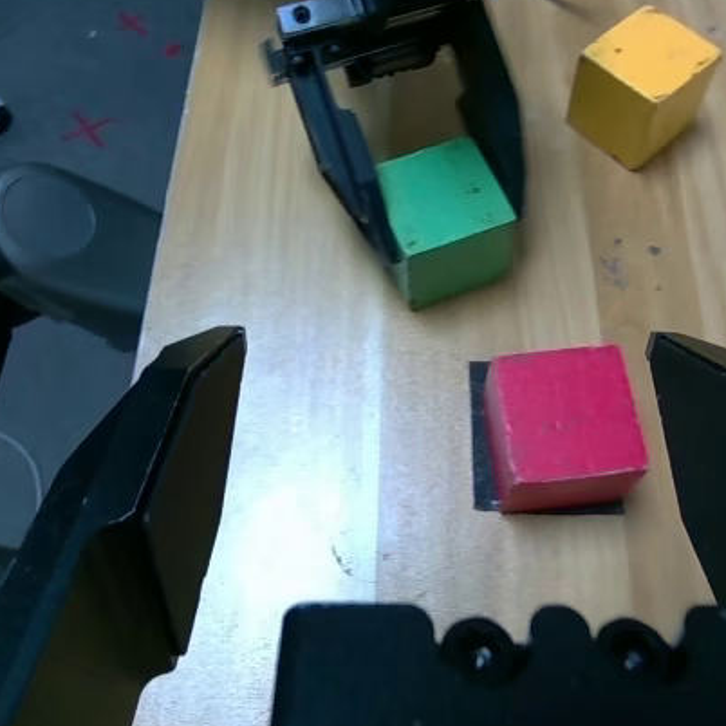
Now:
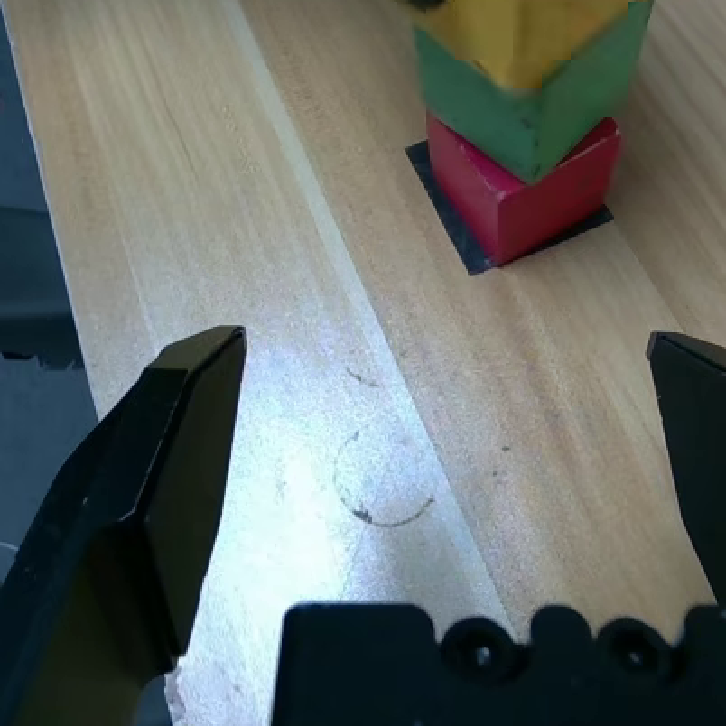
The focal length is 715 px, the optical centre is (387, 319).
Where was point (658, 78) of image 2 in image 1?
hidden
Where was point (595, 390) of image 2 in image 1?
hidden
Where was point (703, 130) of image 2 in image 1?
out of view
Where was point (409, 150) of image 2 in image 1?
[477, 368]
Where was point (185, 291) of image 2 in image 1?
hidden
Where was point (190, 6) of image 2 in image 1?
hidden
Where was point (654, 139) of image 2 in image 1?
hidden
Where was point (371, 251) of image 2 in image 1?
[403, 451]
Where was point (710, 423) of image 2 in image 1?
on the gripper
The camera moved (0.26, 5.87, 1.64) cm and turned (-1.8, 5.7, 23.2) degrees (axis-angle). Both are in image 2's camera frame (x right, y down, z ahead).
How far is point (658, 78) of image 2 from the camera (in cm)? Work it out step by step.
In image 1: hidden, so can't triangulate
Estimated depth ≈ 24.5 cm
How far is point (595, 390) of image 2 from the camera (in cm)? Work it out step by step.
In image 1: hidden, so can't triangulate
Estimated depth ≈ 20.3 cm
